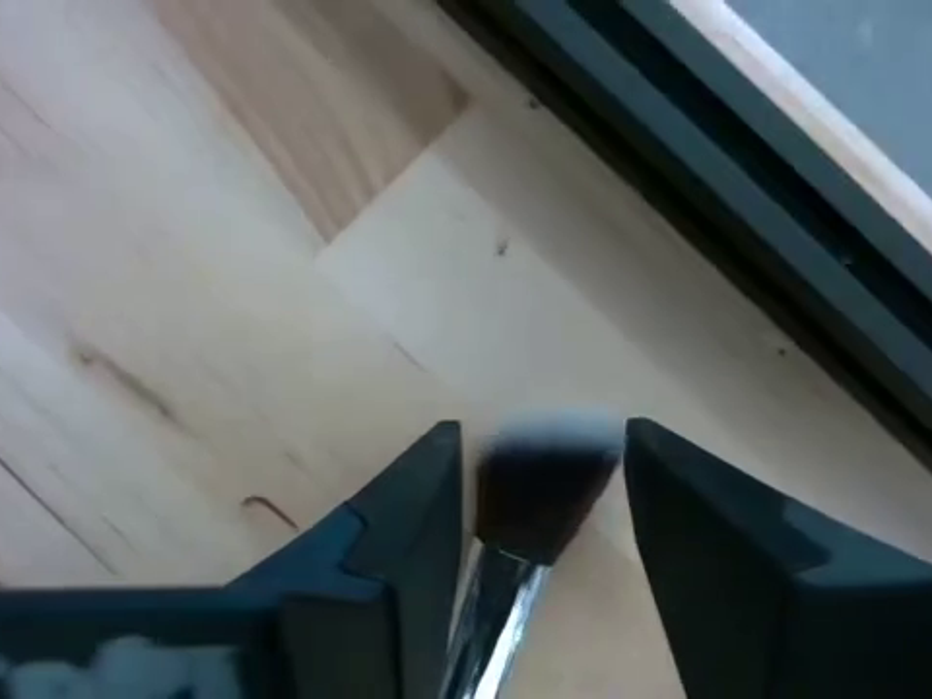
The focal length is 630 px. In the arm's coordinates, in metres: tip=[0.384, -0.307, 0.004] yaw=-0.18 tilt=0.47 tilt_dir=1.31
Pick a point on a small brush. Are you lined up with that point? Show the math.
Small brush: at (552, 455)
Going straight down, the gripper lands at: (557, 450)
Error right in the picture: about -0.001 m
Error up in the picture: about -0.001 m
Picture right, in the arm's axes = (cos(yaw), sin(yaw)) = (cos(-0.18), sin(-0.18)) = (0.984, -0.179)
Picture up, in the arm's axes = (-sin(yaw), cos(yaw)) = (0.179, 0.984)
Move = error right * picture right + error up * picture up = -0.001 * (0.984, -0.179) + (-0.001) * (0.179, 0.984) = (-0.001, -0.001) m
New position = tip + move = (0.384, -0.307) + (-0.001, -0.001) = (0.383, -0.308) m
Distance to move = sqrt((-0.001)^2 + (-0.001)^2) = 0.001 m
Lined up (within 0.02 m)? 0.001 < 0.02, so yes
